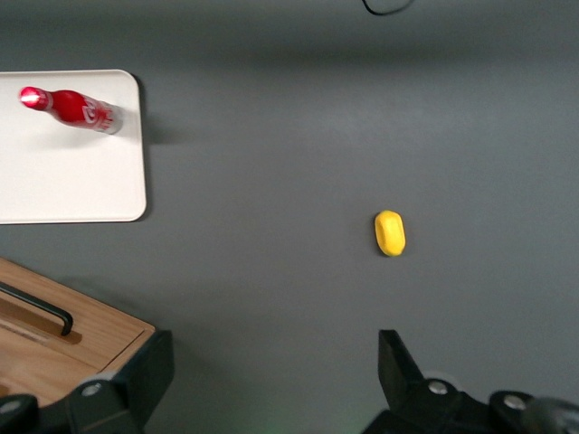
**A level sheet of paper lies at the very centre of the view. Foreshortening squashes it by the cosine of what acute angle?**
~7 deg

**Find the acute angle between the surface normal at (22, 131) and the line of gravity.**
~0 deg

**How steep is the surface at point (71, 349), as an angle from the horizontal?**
~88 deg

